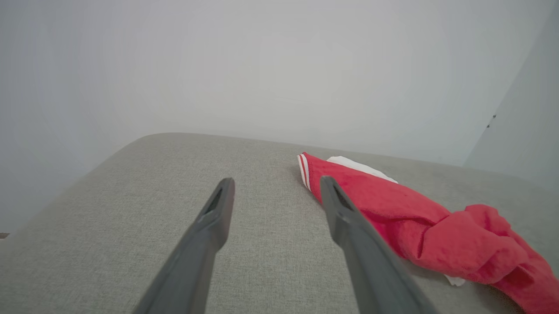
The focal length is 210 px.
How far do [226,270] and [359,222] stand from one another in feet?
0.66

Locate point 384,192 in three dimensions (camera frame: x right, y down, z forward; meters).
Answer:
(0.145, 0.056, 0.291)

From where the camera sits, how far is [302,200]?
0.32m

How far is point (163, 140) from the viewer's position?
0.47 m

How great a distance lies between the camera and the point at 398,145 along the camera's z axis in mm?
710

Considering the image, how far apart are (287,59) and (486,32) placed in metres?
0.56

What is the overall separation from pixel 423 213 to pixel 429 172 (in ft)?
0.83

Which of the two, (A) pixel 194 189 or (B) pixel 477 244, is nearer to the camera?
(B) pixel 477 244

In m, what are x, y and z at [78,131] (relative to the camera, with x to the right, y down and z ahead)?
(-0.650, -0.064, 0.675)

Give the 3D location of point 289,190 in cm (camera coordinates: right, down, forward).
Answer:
(1.8, 6.2, 34.0)

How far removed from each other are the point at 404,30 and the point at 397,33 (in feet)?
0.06

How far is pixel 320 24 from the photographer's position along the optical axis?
21.30 inches

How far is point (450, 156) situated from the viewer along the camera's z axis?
74.0 centimetres

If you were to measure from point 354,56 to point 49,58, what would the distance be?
2.785 feet

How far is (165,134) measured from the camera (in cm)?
50.9

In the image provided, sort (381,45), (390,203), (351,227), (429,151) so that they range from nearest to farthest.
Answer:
(351,227) < (390,203) < (381,45) < (429,151)

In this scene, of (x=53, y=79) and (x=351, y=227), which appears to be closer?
(x=351, y=227)

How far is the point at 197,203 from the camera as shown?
11.76 inches

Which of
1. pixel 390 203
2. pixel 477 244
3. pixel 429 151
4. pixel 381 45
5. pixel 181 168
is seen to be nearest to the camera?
pixel 477 244

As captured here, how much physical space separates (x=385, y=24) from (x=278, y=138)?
422 mm

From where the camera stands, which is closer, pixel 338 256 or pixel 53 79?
pixel 338 256

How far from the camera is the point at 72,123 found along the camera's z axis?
660 millimetres

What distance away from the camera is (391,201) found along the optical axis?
274 mm
